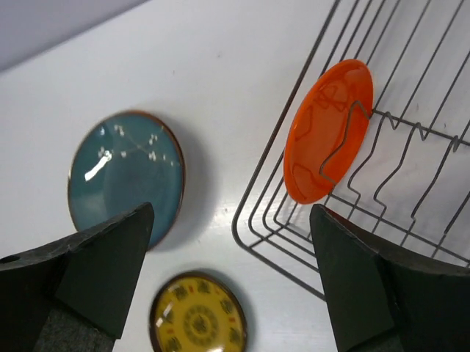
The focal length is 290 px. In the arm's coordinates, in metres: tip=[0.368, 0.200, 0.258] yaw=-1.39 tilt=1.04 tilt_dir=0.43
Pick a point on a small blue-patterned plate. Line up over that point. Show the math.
Small blue-patterned plate: at (128, 164)
Spot straight below the gripper: (310, 208)
Offset right in the picture ≈ -0.265 m
Offset up in the picture ≈ 0.066 m
Picture right, in the arm's axes = (cos(yaw), sin(yaw)) = (cos(-1.39), sin(-1.39)) = (0.180, -0.984)
Picture up, in the arm's axes = (-sin(yaw), cos(yaw)) = (0.984, 0.180)
Move = offset right × picture right + offset up × picture up = -0.265 × (0.180, -0.984) + 0.066 × (0.984, 0.180) = (0.017, 0.273) m
New position = tip + move = (0.368, 0.200) + (0.017, 0.273) = (0.385, 0.473) m
Distance to move = √(0.017² + 0.273²) = 0.274 m
Lined up already (within 0.02 m)? 0.274 ≥ 0.02, so no
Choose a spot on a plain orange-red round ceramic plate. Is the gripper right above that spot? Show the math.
Plain orange-red round ceramic plate: at (317, 131)
Spot straight below the gripper: (310, 208)
Offset right in the picture ≈ 0.027 m
Offset up in the picture ≈ 0.070 m
Picture right, in the arm's axes = (cos(yaw), sin(yaw)) = (cos(-1.39), sin(-1.39)) = (0.180, -0.984)
Picture up, in the arm's axes = (-sin(yaw), cos(yaw)) = (0.984, 0.180)
Move = offset right × picture right + offset up × picture up = 0.027 × (0.180, -0.984) + 0.070 × (0.984, 0.180) = (0.074, -0.014) m
New position = tip + move = (0.368, 0.200) + (0.074, -0.014) = (0.442, 0.186) m
Distance to move = √(0.074² + (-0.014)²) = 0.075 m
Lined up (within 0.02 m)? 0.075 ≥ 0.02, so no
